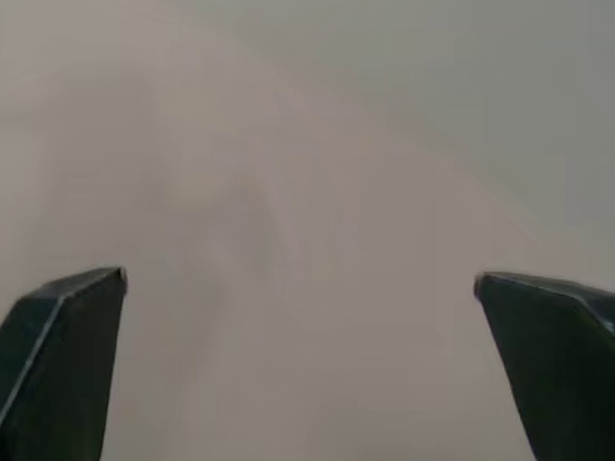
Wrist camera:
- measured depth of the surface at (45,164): 28.3 centimetres
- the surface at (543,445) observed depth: 8.9 centimetres
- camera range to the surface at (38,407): 6.2 centimetres
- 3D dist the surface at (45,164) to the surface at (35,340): 24.3 centimetres
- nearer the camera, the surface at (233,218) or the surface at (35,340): the surface at (35,340)
